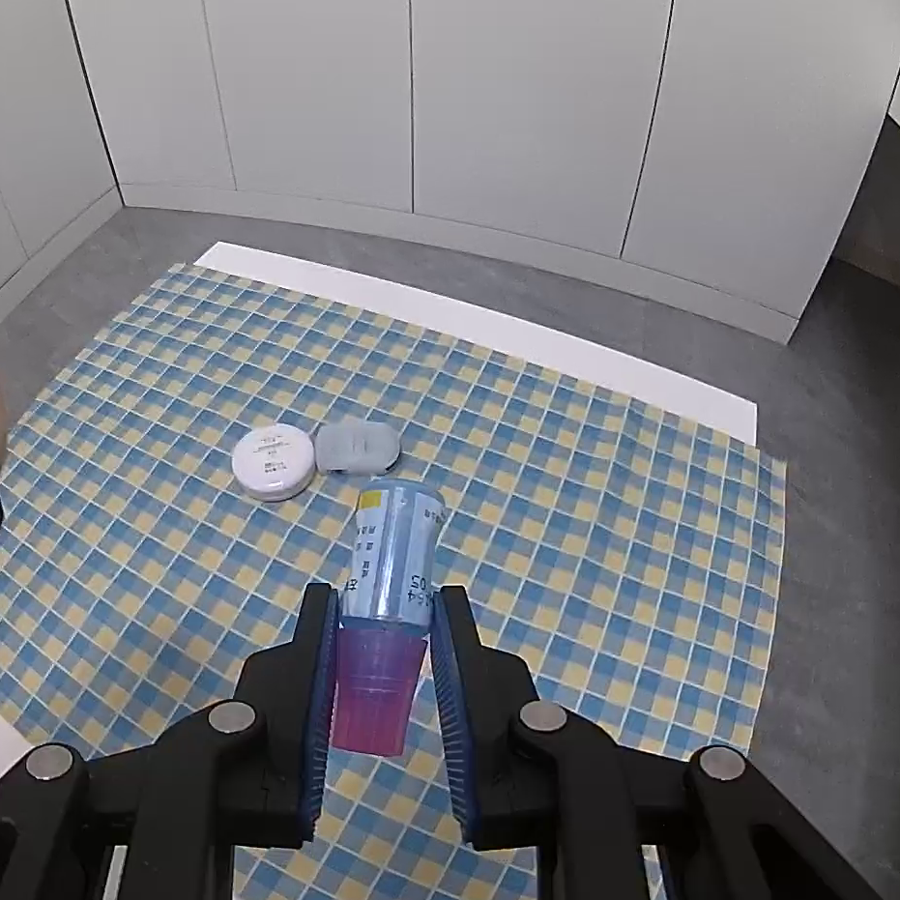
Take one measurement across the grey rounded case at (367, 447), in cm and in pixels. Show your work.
Real size ≈ 5.9 cm
Edges: (314, 443), (400, 450)
Size in pixels = √((400 - 314)² + (450 - 443)²) = 86 px
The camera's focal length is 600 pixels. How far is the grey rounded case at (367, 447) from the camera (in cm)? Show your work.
Depth = focal length · real size / size in pixels = 600 · 5.9 / 86 = 41.2 cm
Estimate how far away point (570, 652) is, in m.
0.32
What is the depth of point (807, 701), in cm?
67.6
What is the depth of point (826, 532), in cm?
83.8
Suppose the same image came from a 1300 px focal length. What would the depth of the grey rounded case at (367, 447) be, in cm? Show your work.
Depth = focal length · real size / size in pixels = 1300 · 5.9 / 86 = 89.2 cm
